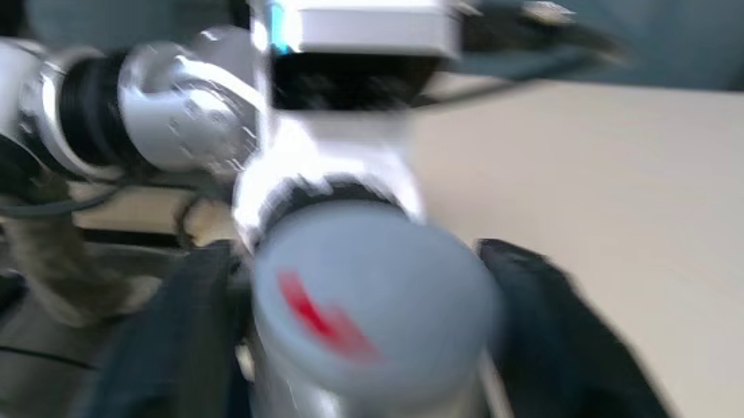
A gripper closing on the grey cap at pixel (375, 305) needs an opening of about 4.9 cm.
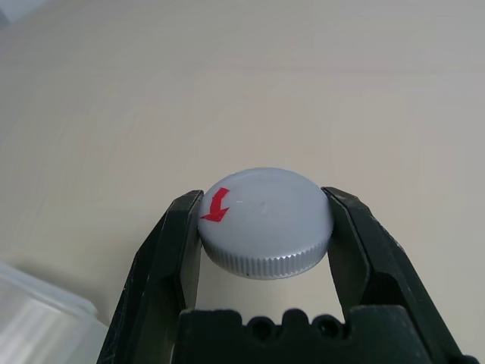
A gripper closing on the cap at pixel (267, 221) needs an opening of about 4.8 cm.
